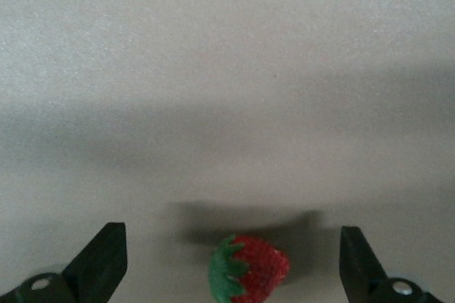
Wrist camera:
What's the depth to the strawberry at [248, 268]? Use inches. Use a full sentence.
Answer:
Along the camera's viewing axis, the strawberry at [248, 268] is 6.1 in out.
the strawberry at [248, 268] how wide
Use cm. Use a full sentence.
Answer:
The true width of the strawberry at [248, 268] is 3.0 cm.
